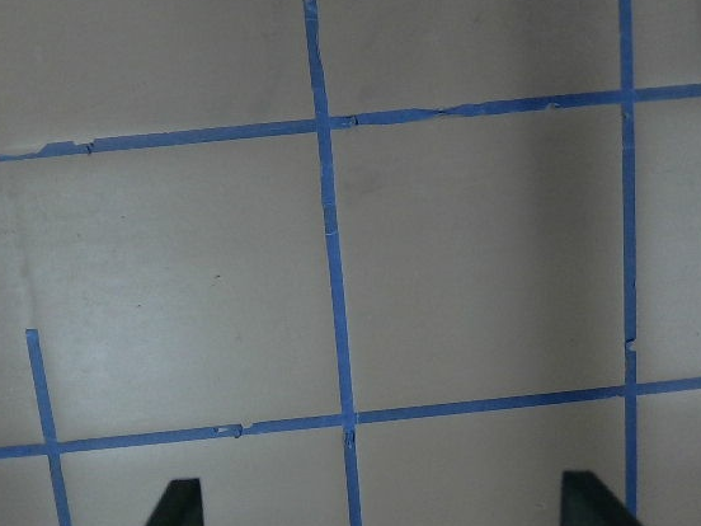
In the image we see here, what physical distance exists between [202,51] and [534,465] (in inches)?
16.98

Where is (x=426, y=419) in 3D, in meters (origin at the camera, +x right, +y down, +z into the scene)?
(0.063, 0.132, 0.495)

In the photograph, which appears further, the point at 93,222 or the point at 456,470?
the point at 456,470

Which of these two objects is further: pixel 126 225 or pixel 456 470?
pixel 456 470

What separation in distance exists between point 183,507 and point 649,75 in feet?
1.560

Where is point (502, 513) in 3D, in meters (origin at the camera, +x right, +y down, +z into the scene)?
(0.131, 0.217, 0.511)

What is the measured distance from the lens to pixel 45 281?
1.512 feet

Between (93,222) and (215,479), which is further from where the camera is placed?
(215,479)

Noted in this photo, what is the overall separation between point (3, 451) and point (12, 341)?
0.096 m

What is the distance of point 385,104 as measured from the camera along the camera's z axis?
0.458 m

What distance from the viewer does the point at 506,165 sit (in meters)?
0.470

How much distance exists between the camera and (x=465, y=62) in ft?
1.500

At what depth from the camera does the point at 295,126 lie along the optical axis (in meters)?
0.456

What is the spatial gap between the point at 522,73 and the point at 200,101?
0.248 metres

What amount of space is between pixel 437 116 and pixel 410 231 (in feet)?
0.300

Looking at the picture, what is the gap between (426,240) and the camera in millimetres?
474

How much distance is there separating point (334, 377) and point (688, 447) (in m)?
0.312

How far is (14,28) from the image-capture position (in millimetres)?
435

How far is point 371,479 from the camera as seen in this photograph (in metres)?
0.499

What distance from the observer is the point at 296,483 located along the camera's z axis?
496 millimetres

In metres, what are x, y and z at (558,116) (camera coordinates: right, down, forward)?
(0.161, -0.114, 0.467)
